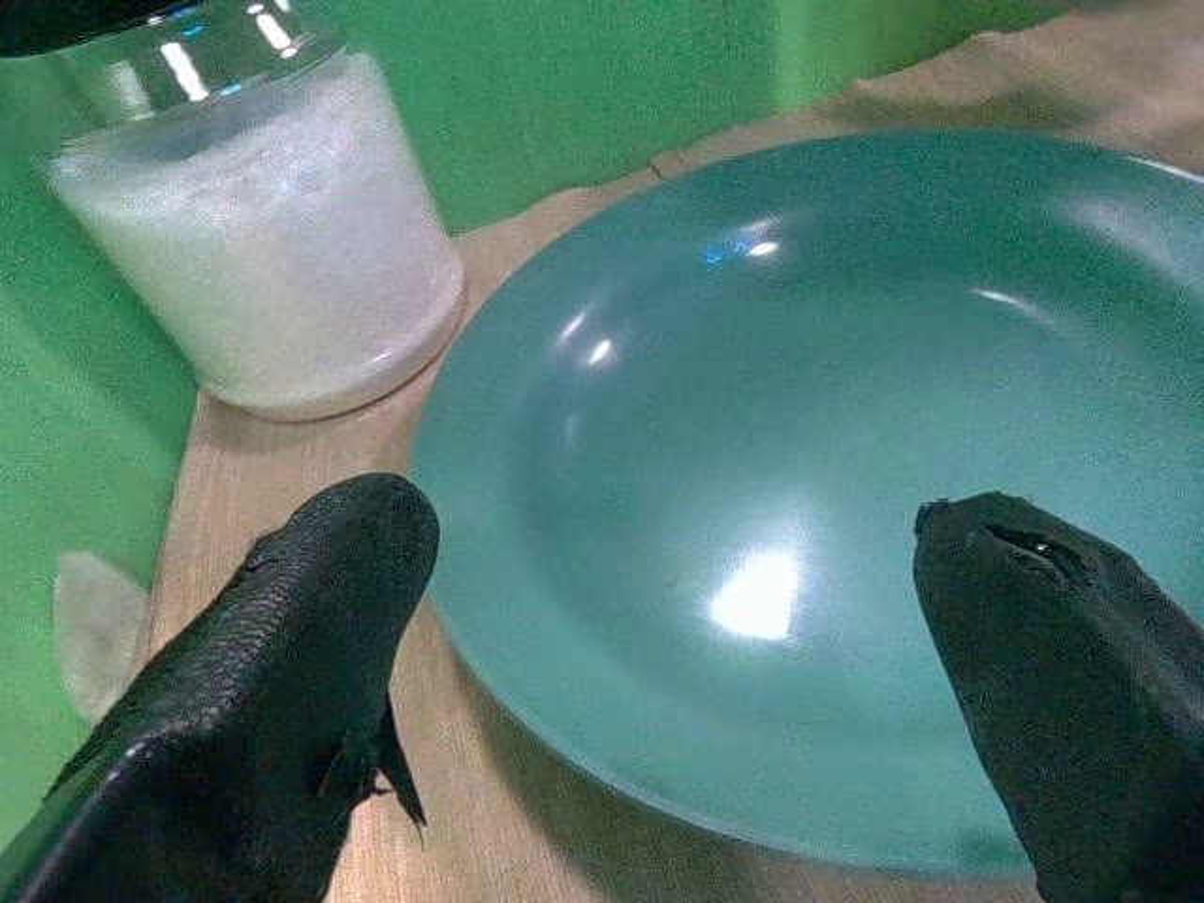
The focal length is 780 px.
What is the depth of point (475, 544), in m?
0.183
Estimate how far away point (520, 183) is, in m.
0.350
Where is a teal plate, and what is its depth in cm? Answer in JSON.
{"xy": [691, 427], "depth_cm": 22.0}
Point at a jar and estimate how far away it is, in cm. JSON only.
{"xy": [219, 140], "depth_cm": 22.1}
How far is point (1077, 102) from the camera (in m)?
0.299
